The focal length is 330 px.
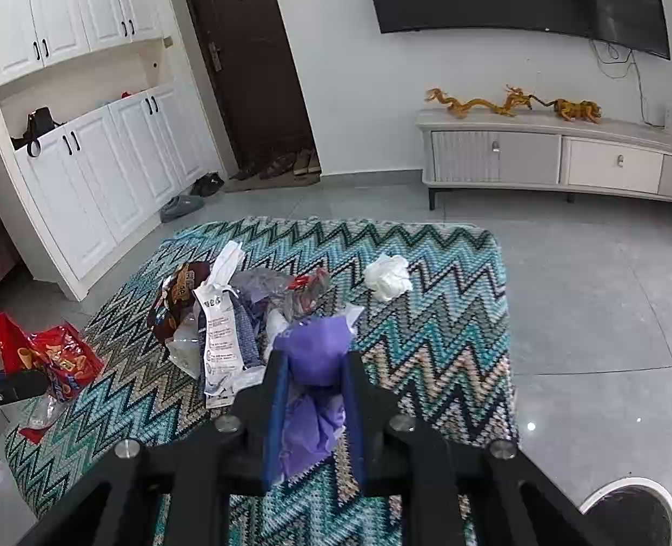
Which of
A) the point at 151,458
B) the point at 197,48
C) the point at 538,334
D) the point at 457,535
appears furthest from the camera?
the point at 197,48

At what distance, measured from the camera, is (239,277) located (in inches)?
15.13

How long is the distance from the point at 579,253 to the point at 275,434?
1339mm

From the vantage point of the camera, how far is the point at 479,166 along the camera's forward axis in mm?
1262

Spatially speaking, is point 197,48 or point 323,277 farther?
point 197,48

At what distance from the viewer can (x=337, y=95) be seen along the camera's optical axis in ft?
4.962

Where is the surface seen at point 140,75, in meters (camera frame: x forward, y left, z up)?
(1.912, 1.493, 1.544)

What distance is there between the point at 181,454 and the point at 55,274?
2.053m

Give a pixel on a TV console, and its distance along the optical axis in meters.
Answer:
(574, 153), 1.070 meters

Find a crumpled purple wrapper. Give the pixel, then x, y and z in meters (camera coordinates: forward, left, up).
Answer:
(318, 353), at (0.118, 0.006, -0.029)

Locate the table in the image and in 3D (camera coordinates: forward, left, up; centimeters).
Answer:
(428,342), at (31.2, -9.1, -6.8)

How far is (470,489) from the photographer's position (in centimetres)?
6.5

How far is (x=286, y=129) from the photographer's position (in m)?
2.326

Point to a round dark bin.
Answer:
(637, 526)

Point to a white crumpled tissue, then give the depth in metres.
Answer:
[388,277], 0.357 metres

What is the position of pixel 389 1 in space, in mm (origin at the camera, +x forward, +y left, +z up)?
(1078, -256, 1178)

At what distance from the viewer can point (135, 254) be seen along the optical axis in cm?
177.3

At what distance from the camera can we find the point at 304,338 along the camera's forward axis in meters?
0.122

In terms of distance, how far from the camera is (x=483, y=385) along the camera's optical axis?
257 millimetres

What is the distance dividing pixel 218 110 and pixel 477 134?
203.6 cm

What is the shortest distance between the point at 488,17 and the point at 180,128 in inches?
85.21

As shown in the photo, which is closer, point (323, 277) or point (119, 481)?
point (119, 481)
